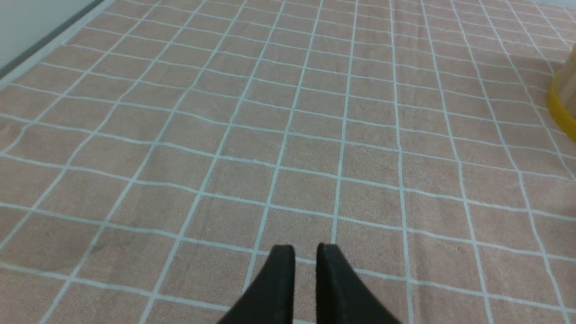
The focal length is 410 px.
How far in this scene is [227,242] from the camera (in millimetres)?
254

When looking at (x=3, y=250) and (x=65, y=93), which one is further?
(x=65, y=93)

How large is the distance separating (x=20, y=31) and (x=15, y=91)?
0.294ft

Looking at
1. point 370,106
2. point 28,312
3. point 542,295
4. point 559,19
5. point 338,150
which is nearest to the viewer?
point 28,312

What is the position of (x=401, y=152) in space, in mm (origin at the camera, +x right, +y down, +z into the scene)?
(92, -12, 338)

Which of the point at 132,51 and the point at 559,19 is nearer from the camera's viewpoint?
the point at 132,51

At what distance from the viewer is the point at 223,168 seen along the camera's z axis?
0.987ft

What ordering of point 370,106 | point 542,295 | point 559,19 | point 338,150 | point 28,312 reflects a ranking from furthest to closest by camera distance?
point 559,19 → point 370,106 → point 338,150 → point 542,295 → point 28,312

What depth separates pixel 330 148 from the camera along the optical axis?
331 mm

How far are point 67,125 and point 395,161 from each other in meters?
0.258

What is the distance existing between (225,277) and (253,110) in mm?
167

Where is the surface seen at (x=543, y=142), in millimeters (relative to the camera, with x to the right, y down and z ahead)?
(230, -22, 371)

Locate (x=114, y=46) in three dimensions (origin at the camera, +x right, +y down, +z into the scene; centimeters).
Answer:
(-17.6, -12.1, 41.0)

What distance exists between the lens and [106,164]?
290 mm

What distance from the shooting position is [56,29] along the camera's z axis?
43.0 cm

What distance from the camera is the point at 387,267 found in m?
0.254

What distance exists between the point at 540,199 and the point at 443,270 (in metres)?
0.121

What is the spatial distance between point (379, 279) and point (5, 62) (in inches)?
14.98

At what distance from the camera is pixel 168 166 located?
29.6 centimetres

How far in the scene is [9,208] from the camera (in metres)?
0.253

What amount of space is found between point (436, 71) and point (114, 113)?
0.330m

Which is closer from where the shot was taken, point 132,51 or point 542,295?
point 542,295

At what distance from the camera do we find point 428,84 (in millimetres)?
425
